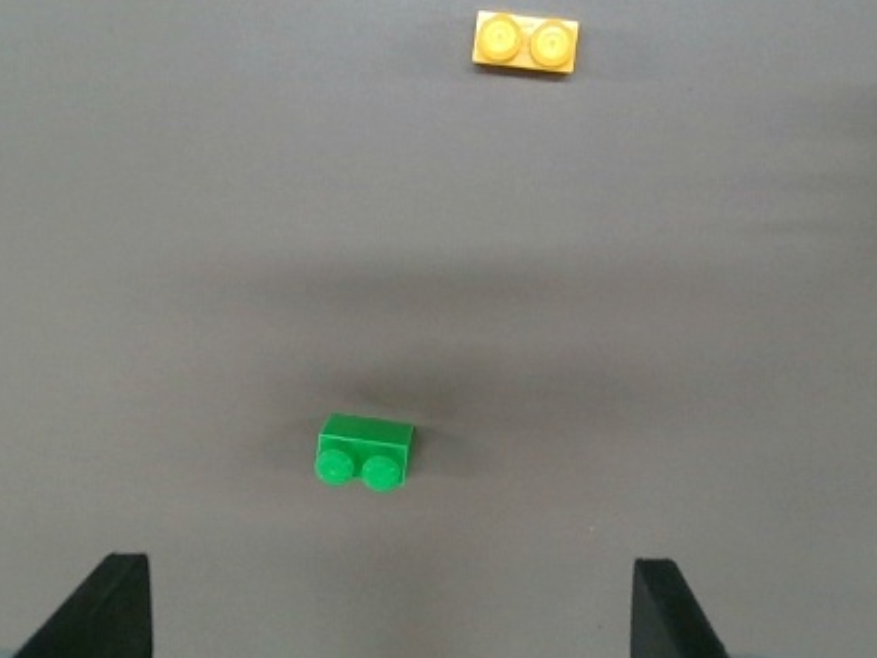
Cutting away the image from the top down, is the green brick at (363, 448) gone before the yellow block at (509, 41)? no
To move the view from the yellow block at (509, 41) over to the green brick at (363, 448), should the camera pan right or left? left
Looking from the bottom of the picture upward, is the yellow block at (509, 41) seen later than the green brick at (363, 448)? yes
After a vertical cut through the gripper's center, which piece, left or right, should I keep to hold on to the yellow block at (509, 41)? right
